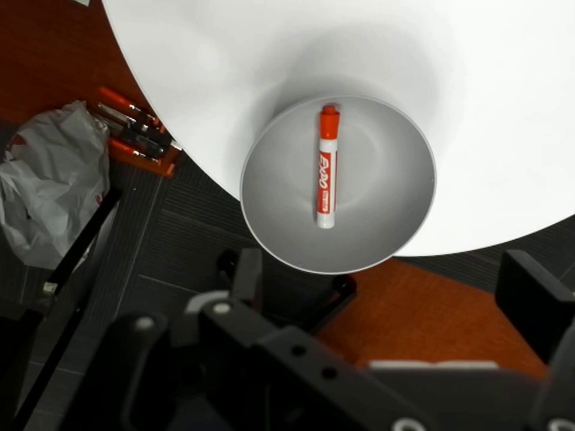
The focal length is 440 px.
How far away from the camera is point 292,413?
0.10 m

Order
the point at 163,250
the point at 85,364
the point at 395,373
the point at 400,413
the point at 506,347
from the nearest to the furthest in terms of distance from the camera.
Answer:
the point at 400,413 → the point at 395,373 → the point at 163,250 → the point at 85,364 → the point at 506,347

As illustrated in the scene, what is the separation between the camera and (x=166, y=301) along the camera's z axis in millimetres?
1513

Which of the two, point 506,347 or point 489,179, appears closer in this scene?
point 489,179

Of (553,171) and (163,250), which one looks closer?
(553,171)

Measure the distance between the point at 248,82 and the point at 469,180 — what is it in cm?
24.7

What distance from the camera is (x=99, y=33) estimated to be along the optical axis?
1.05 meters

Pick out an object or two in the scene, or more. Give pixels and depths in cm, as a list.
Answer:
- plastic bag (53,186): 93.7 cm
- marker (327,173): 41.1 cm

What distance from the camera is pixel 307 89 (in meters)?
0.40

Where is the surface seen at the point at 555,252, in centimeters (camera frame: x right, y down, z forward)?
(96.8, 13.3, 157.0)

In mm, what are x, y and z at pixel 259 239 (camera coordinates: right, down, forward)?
(-25, 22, 394)

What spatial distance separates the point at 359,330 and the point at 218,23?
4.925 ft

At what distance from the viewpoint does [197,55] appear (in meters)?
0.38

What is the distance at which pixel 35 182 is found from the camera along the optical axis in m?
0.91

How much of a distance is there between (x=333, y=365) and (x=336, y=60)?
34.9cm

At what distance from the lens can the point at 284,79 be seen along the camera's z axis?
0.40 m

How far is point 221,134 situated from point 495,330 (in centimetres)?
170.2

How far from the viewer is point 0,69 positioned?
105.7cm
